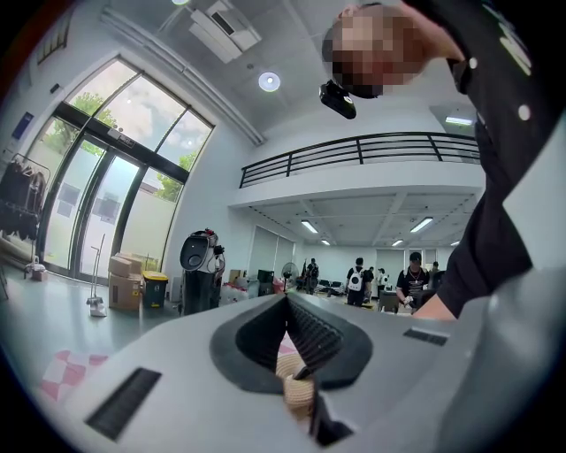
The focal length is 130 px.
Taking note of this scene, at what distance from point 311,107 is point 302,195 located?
3.013 m

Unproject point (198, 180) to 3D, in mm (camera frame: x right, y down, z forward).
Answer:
(-1979, -1077, 2712)

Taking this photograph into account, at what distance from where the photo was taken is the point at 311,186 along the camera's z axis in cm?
234.0

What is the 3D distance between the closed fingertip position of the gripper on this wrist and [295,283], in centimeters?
710.8

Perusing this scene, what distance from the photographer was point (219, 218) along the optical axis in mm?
3197

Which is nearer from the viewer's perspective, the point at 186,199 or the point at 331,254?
the point at 186,199

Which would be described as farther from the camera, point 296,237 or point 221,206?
point 296,237

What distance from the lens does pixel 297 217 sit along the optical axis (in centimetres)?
428.0

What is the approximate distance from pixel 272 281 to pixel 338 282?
3.439 m

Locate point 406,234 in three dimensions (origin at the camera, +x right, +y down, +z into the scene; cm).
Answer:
(463.3, 26.3, 398.2)

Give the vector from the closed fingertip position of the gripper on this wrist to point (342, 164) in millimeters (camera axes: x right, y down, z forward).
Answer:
(1170, -1310, 2276)

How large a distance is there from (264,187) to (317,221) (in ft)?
7.055

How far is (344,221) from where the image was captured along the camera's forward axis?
3916mm

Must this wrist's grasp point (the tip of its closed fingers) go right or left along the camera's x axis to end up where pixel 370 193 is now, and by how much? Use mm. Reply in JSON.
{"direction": "right", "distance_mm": 1462}

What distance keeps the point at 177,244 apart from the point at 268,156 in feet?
10.508

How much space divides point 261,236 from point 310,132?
11.785ft

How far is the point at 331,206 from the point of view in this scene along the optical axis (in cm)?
322.7

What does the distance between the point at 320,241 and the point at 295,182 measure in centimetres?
454.6

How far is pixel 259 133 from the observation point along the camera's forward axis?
3815 mm

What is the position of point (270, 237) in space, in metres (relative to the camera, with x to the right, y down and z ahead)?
(-0.521, 0.411, 5.162)

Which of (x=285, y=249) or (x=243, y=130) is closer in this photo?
(x=243, y=130)

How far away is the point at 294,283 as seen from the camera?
6.554 meters

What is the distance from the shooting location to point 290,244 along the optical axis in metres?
6.513

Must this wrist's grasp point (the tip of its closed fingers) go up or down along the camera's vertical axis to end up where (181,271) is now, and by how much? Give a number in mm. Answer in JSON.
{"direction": "down", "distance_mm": 879}

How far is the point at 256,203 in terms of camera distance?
3038 millimetres

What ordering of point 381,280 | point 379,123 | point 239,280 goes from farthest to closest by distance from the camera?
point 381,280 → point 239,280 → point 379,123

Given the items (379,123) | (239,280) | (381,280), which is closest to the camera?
(379,123)
